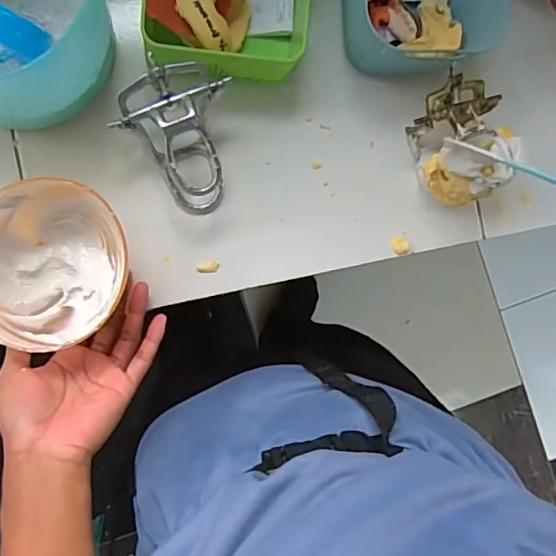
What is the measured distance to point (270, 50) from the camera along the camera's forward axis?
18.52 inches

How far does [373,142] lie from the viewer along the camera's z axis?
506 mm

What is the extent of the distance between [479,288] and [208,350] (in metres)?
0.679

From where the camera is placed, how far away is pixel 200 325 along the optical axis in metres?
1.290

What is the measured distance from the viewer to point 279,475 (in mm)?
362

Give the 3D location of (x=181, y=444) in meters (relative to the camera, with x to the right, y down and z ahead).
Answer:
(-0.085, 0.143, 0.483)

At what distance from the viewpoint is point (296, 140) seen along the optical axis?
489mm

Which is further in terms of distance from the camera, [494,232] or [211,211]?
[494,232]

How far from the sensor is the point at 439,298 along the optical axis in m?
1.405

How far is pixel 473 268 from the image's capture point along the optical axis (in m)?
1.399

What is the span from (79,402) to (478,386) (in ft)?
4.019

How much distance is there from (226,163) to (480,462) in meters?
0.311

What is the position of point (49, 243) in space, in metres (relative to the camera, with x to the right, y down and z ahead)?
(-0.191, -0.029, 0.443)

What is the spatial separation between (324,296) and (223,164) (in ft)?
2.953

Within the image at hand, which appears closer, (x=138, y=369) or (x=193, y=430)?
(x=138, y=369)

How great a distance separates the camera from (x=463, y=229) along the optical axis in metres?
0.529

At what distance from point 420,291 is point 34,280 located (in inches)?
43.44

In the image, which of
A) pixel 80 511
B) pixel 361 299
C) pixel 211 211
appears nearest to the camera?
pixel 80 511

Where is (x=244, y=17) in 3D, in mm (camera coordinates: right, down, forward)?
(-29, -226, 460)

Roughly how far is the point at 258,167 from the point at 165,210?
0.091 metres

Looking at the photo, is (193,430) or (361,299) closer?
(193,430)

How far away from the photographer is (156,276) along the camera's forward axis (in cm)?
46.9

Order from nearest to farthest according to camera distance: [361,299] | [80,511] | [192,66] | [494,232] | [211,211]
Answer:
[80,511]
[192,66]
[211,211]
[494,232]
[361,299]
